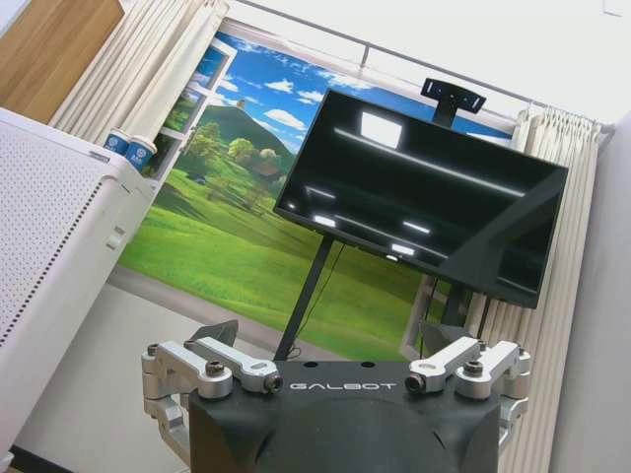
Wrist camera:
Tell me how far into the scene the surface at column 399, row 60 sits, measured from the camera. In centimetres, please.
About 183.6 cm.
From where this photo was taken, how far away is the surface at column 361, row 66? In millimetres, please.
About 1864 mm.
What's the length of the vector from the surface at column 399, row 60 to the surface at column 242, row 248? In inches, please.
About 45.9 in.
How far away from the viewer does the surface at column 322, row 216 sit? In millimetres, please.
About 1380 mm.
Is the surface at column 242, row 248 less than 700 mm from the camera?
No.
